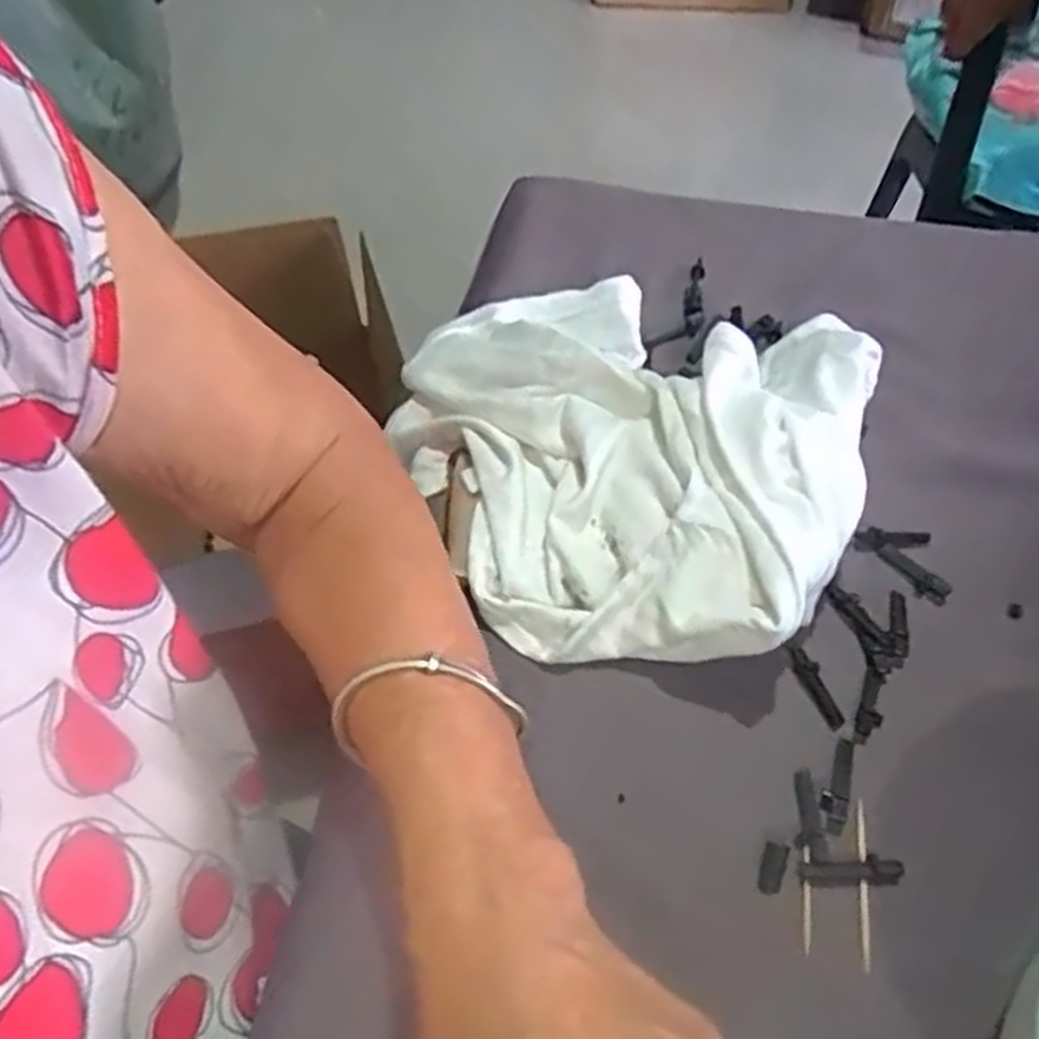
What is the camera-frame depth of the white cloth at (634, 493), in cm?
40.2
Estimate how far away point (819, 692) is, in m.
0.36
